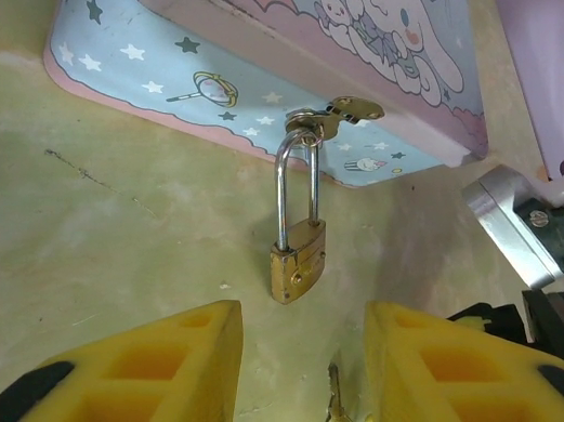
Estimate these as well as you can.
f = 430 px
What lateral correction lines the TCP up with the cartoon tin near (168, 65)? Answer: Left 4 cm
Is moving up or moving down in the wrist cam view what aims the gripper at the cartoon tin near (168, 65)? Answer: Up
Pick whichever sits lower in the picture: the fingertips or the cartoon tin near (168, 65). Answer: The fingertips
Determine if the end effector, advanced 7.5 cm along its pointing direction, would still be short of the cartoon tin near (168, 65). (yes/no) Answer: No
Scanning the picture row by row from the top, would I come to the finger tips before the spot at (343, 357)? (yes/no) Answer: Yes
